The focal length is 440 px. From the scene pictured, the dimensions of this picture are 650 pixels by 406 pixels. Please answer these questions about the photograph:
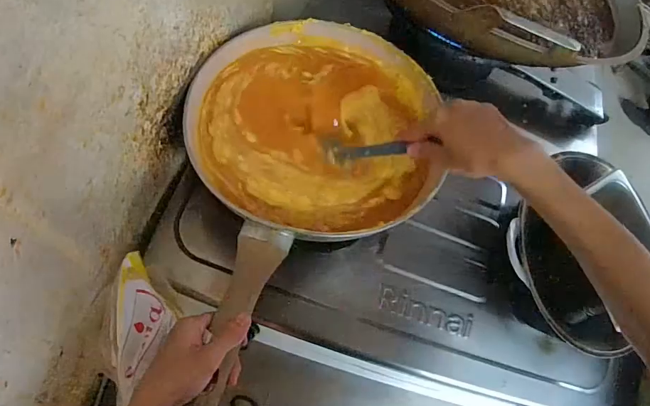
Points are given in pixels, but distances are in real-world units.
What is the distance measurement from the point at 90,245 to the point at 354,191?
0.285m

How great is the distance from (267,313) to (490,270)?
29.7cm

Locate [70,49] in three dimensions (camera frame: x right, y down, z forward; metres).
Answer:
(-0.167, -0.107, 0.245)

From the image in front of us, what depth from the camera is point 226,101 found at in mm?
508

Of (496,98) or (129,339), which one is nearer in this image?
(129,339)

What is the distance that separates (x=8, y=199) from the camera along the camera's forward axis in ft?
0.771

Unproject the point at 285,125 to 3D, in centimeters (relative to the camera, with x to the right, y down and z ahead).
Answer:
(-4.6, -9.2, 51.3)

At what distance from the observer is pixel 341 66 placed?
0.568m

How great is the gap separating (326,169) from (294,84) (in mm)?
133

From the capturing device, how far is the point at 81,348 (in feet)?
1.363

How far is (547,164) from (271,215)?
0.284 m

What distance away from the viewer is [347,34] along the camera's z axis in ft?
1.921

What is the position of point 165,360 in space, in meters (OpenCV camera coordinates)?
(-0.127, 0.125, 0.318)

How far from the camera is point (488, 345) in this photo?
0.522m

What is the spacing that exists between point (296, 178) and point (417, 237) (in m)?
0.179

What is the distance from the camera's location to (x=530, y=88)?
840 mm

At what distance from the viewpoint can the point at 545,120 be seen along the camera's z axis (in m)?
0.846

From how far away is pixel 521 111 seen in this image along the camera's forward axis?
84.7 cm

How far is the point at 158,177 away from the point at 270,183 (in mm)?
138
